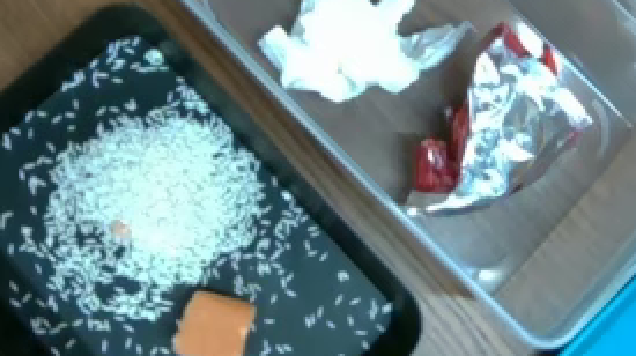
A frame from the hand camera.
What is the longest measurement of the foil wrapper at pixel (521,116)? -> 0.121 m
